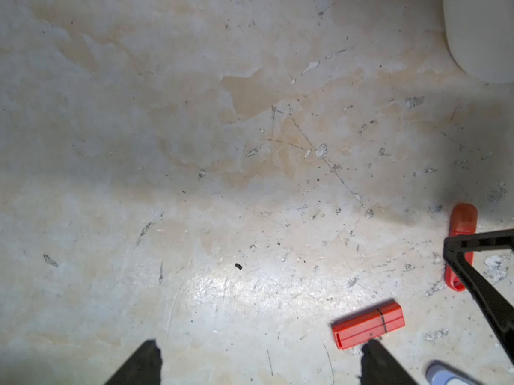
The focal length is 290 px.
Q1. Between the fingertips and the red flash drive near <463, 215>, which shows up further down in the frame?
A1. the fingertips

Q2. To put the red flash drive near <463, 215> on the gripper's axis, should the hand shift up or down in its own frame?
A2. down

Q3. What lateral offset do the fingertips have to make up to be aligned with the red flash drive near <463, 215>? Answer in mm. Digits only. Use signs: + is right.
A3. +145

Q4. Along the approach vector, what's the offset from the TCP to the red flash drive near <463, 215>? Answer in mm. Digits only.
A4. 124

